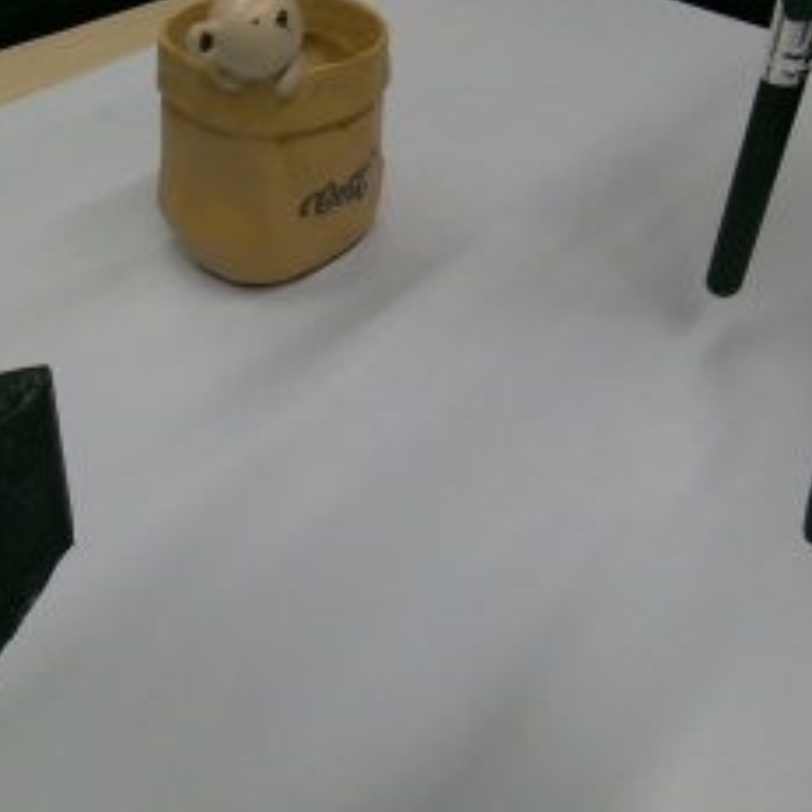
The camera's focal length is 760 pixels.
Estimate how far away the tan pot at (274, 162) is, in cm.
25.2
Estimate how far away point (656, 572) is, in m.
0.203
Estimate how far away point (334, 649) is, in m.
0.183
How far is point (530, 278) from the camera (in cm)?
28.9
